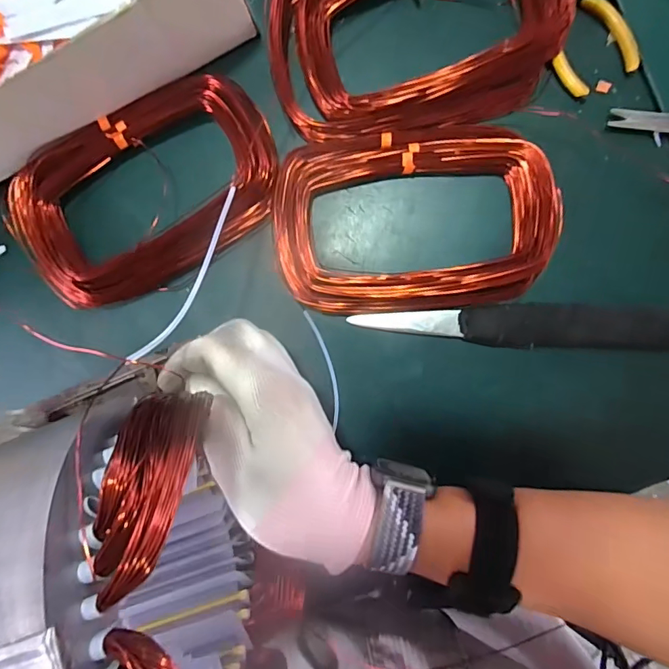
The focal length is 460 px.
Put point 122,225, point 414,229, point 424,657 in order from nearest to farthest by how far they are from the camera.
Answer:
point 424,657, point 122,225, point 414,229

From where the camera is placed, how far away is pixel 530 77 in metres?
0.290

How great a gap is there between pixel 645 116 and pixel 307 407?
0.276 m

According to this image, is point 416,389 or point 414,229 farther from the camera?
point 414,229

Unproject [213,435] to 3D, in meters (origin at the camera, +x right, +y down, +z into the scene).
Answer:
(-0.061, 0.051, 0.231)

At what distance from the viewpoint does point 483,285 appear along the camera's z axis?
29.8cm

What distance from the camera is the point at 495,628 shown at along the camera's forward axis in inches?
14.01

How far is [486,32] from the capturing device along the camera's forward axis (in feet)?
0.970

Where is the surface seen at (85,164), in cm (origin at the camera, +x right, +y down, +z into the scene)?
(-17.3, -11.9, 31.8)

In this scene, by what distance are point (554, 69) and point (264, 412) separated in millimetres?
279

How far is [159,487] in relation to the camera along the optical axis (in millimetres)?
158

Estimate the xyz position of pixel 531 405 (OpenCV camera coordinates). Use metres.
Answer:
(0.131, 0.047, 0.304)

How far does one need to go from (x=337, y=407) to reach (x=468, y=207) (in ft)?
0.983

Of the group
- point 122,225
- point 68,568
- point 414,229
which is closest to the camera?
point 68,568

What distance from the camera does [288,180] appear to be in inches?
11.61

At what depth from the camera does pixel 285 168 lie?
293mm

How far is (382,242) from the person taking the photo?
0.535 metres

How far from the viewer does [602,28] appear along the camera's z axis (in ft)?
0.954

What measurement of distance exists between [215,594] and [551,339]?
247mm

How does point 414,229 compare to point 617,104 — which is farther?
point 414,229

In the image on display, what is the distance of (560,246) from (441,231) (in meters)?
0.236

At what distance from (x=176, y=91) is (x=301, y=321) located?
0.591 feet

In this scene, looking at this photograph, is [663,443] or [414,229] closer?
[663,443]
